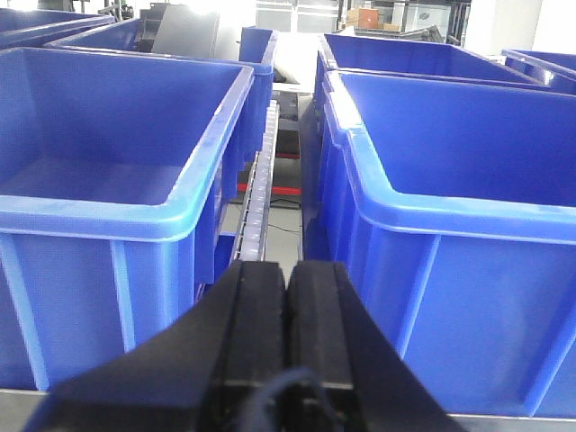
### how far away is the roller track @ x=262, y=199 from the camera in this shot
approximately 25.9 inches

### What is the distance between the surface at x=383, y=358 and the roller track @ x=262, y=199, measured point to point?
approximately 22.9 inches

### Of the surface at x=209, y=407 and the surface at x=558, y=94, is the latter farther from the camera? Answer yes or no.
yes

